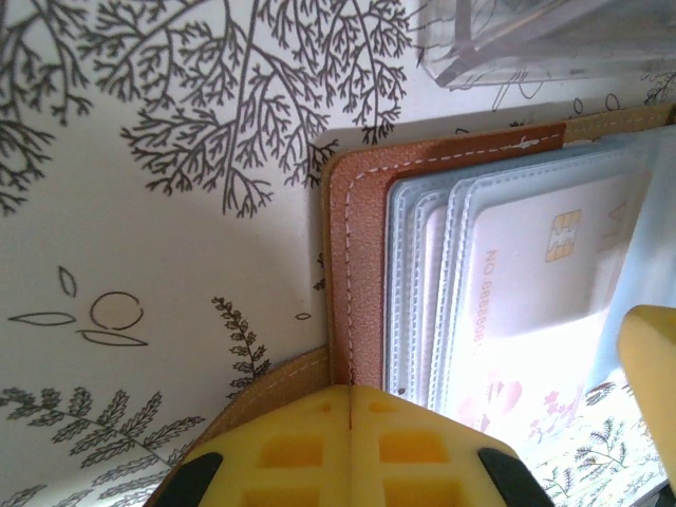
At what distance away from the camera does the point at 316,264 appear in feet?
0.262

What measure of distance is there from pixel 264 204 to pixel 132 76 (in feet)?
0.087

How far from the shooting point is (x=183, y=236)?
6.6cm

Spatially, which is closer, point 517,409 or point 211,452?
point 211,452

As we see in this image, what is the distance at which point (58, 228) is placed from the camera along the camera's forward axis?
57 mm

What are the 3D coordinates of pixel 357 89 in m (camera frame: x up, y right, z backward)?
(0.028, 0.003, -0.069)

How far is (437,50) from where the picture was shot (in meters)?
0.074

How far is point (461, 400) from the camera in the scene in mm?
103

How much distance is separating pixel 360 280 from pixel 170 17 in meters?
0.053

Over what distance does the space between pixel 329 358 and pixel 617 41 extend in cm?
9.8

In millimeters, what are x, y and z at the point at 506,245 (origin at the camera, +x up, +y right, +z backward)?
(2, 34, -85)

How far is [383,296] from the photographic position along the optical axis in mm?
84

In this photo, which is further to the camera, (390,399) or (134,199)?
(390,399)

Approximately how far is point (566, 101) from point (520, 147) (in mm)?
21

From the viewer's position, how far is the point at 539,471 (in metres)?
0.178

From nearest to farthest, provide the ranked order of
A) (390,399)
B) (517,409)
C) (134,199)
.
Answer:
1. (134,199)
2. (390,399)
3. (517,409)

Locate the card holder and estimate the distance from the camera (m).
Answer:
(364, 265), 0.080 m

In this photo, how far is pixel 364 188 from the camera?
2.92 inches
